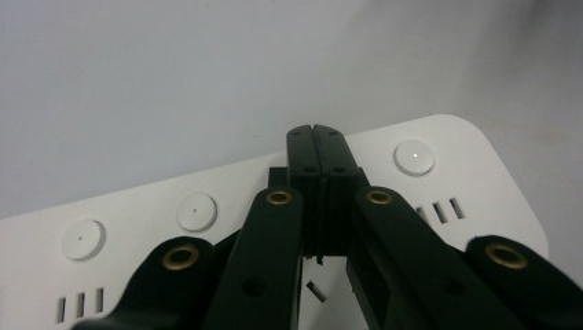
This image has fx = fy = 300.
Query: Can you measure point (x=146, y=73) to point (x=487, y=164), in centimeters? Just the number.
Result: 19.0
Query: From where the camera stands, is point (x=146, y=73) or point (x=531, y=297) closer?
Result: point (x=531, y=297)
Query: What distance separates point (x=103, y=179) from the camera, in centimeters? Just the number.
Result: 15.5
Query: What is the depth value of point (x=565, y=61), in centimeters? Just the number.
Result: 17.0
Query: Is point (x=487, y=164) or point (x=103, y=92) the nearer one?
Result: point (x=487, y=164)
